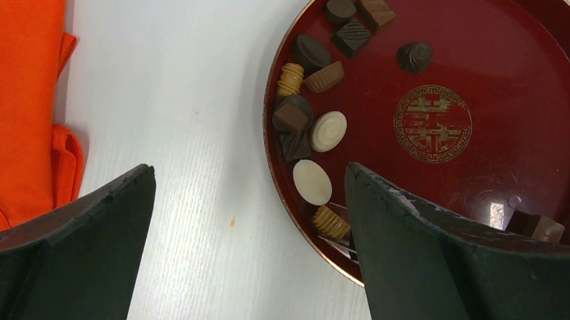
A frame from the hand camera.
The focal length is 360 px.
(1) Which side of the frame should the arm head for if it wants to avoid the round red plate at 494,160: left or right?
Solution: left
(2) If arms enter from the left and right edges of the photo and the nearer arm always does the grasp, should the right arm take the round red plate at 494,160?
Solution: yes
